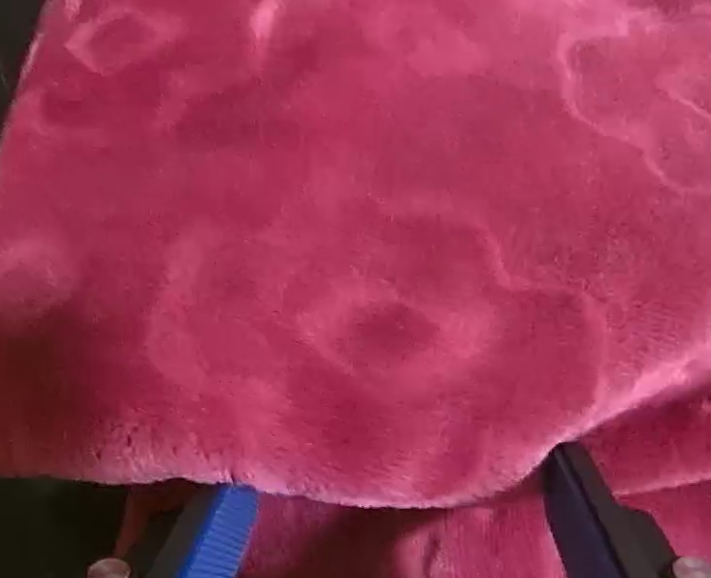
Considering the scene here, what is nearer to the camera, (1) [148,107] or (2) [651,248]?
(2) [651,248]

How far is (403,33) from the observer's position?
13.4 centimetres

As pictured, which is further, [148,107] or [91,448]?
[148,107]

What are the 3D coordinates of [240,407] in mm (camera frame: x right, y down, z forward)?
(-21, 21, 104)

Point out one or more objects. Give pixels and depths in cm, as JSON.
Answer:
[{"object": "plush magenta robe", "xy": [461, 222], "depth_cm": 11.5}]

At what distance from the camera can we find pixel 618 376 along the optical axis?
0.10 m

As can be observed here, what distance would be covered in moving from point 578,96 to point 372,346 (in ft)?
0.24

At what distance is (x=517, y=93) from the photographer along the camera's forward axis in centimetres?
12.5

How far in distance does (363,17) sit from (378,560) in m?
0.13

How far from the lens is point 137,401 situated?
105 millimetres

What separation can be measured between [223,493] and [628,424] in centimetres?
8.2

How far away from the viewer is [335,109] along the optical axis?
128 millimetres

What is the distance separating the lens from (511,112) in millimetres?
124

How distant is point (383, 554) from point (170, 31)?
0.467 feet

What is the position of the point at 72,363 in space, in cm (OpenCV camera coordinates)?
(-5.7, 1.5, 11.1)

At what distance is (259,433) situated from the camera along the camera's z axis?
10.2 centimetres

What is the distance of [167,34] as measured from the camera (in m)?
0.14
